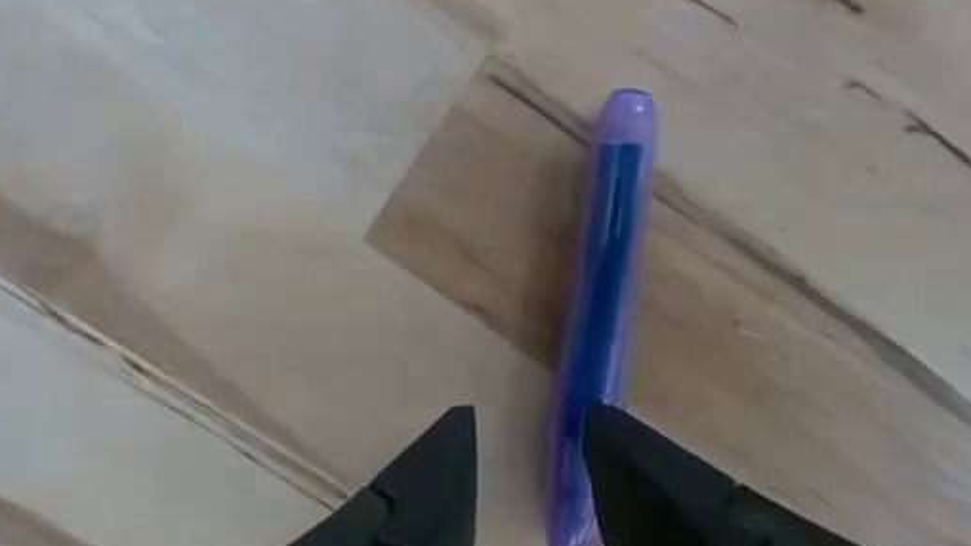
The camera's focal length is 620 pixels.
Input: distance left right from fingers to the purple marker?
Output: The horizontal offset in the image from the tool tip to the purple marker is 0.009 metres to the right.
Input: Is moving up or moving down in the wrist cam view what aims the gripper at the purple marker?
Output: To be aimed dead at the purple marker, I should move in my camera view up.
